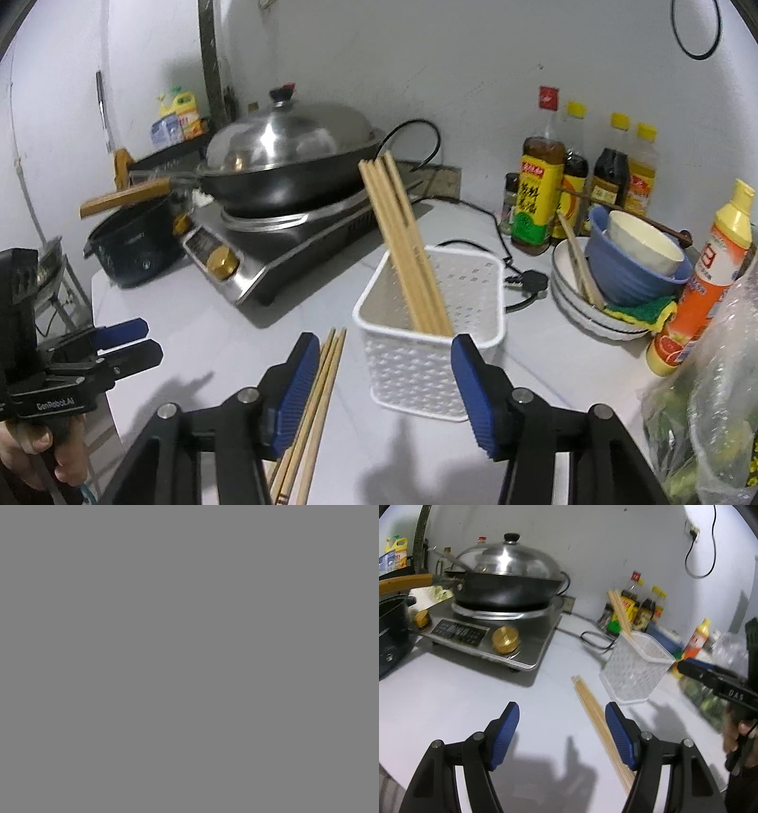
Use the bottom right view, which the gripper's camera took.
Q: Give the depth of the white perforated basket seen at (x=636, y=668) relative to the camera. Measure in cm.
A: 24.8 centimeters
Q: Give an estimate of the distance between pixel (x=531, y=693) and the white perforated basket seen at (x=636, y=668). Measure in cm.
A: 18.8 centimeters
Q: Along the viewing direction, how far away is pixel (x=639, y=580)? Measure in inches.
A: 19.6 inches
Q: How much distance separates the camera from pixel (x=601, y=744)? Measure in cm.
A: 21.2 centimeters
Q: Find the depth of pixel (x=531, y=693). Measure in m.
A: 0.262 meters
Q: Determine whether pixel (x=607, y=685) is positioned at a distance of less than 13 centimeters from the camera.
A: No
